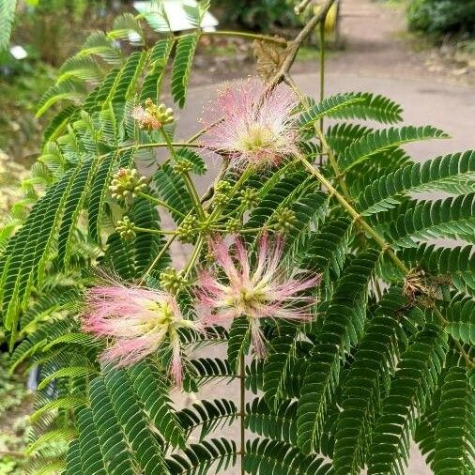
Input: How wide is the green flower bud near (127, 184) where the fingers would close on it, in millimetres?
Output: 17 mm wide.
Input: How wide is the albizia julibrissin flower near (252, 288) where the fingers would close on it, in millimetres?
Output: 52 mm wide.
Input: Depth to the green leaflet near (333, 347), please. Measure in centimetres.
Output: 46 cm, roughly.
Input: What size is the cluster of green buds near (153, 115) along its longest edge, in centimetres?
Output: Around 2 cm long.
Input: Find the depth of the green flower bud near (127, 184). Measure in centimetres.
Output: 49 cm or so.
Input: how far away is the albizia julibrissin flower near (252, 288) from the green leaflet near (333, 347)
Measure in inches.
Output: Around 2 in, point to point.
